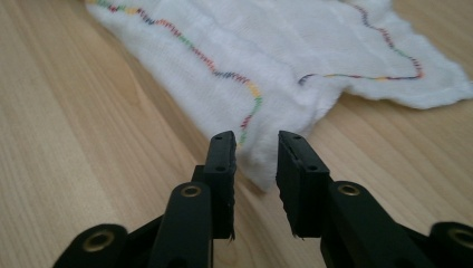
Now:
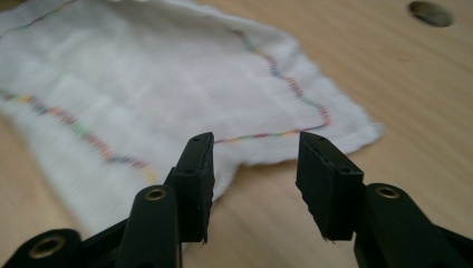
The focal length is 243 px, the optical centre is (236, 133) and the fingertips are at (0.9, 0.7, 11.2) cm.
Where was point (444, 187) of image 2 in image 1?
out of view
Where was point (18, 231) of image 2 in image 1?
[129, 135]
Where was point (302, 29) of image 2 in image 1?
out of view
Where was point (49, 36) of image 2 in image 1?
out of view
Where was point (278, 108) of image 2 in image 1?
[370, 55]
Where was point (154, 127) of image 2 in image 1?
[253, 49]
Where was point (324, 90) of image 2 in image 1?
[417, 44]
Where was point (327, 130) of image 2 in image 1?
[419, 81]
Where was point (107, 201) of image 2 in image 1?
[218, 107]
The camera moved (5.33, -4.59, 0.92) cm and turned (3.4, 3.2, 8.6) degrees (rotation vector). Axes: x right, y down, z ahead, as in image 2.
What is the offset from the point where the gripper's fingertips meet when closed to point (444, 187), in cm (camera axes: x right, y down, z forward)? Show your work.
Same point in image 1: out of view, so can't triangulate
Depth ≈ 16.6 cm
Right of the camera ≈ 14.4 cm
Down from the camera ≈ 3.7 cm
Offset = (right, down, depth) - fingertips = (14.4, 3.7, 16.6) - (0.9, 0.7, 11.2) = (13.5, 3.0, 5.4) cm
If I closed now, would that point be between the fingertips? no
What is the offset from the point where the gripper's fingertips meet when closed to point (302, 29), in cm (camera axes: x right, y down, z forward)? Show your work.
Same point in image 1: out of view, so can't triangulate
Depth ≈ 24.4 cm
Right of the camera = (x - centre x) · depth / focal length = (302 - 236) · 24.4 / 243 = 6.6 cm
Down from the camera = (y - centre y) · depth / focal length = (29 - 133) · 24.4 / 243 = -10.4 cm
Offset = (right, down, depth) - fingertips = (6.6, -10.4, 24.4) - (0.9, 0.7, 11.2) = (5.7, -11.1, 13.2) cm
If I closed now, would that point be between the fingertips? no
